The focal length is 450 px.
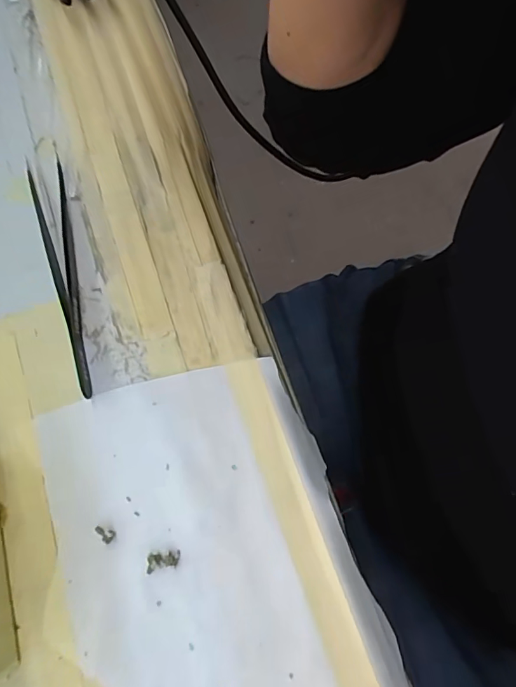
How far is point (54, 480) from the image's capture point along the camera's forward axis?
18.7 cm

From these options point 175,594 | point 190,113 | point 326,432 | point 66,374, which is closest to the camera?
point 175,594

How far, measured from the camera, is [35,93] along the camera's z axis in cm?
24.3

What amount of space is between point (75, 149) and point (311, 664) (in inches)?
10.09

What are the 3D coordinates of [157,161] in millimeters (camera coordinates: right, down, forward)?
(-51, -92, 228)

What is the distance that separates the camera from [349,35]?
0.20 meters

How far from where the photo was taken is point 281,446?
7.54 inches

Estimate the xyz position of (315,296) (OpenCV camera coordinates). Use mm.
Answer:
(55, -45, 428)

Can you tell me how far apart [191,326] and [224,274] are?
30 millimetres

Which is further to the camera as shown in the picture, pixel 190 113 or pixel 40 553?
pixel 190 113

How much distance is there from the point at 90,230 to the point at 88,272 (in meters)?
0.02

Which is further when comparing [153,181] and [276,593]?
[153,181]

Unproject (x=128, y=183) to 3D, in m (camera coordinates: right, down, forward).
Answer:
(-0.065, -0.080, 0.224)

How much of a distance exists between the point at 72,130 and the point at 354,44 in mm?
147

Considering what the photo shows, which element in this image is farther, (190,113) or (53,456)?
(190,113)

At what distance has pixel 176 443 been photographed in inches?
7.53

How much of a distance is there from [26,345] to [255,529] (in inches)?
5.12

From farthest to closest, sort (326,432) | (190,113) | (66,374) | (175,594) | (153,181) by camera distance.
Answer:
(326,432), (190,113), (153,181), (66,374), (175,594)

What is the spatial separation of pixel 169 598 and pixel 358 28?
25.3cm

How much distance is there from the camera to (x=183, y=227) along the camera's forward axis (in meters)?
0.22

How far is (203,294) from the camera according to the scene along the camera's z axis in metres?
0.21

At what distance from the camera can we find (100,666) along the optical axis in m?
0.17

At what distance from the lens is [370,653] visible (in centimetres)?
17.1
